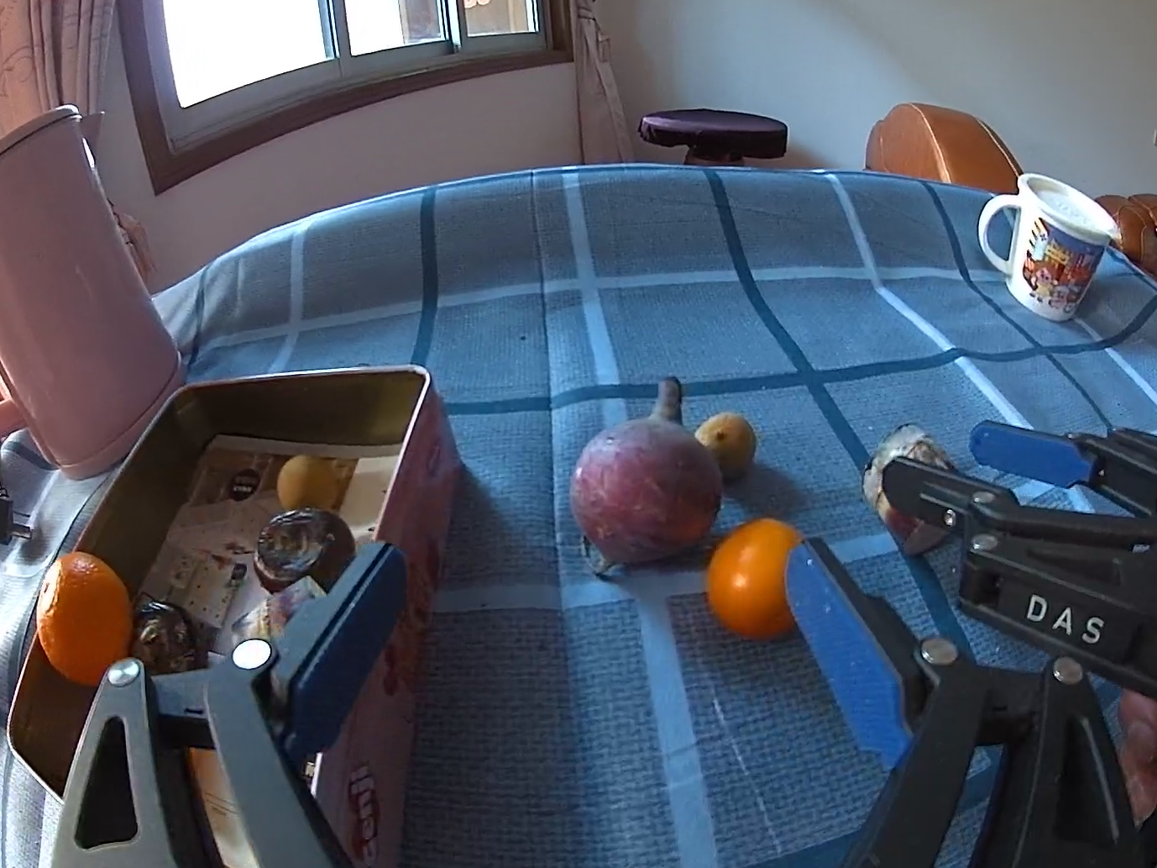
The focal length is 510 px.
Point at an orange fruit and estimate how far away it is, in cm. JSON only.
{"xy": [746, 571], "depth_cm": 13.7}
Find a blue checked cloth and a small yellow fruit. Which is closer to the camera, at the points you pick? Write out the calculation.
Blue checked cloth: pixel (611, 757), depth ≈ 12.0 cm
Small yellow fruit: pixel (728, 434), depth ≈ 19.2 cm
Compare the depths: 12.0 < 19.2
Closer to the camera: blue checked cloth
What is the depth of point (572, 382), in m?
0.252
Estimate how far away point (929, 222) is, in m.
0.338
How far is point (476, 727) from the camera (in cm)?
12.9
